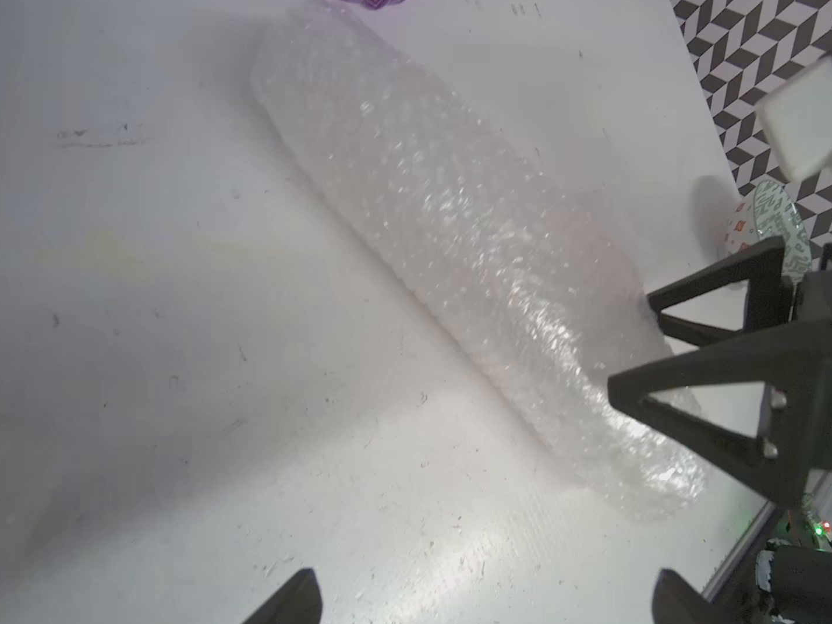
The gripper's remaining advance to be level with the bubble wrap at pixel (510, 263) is 14 cm.
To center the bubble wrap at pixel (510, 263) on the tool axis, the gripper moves 3 cm to the right and 3 cm up.
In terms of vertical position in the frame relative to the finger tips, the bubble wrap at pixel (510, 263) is further up.
